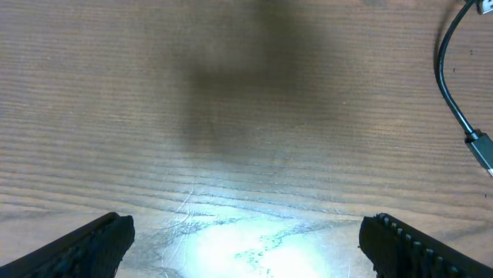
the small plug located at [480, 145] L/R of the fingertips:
right
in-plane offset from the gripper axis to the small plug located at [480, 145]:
right: 19.3 centimeters, down: 2.3 centimeters
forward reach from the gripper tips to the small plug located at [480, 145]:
11.1 centimeters
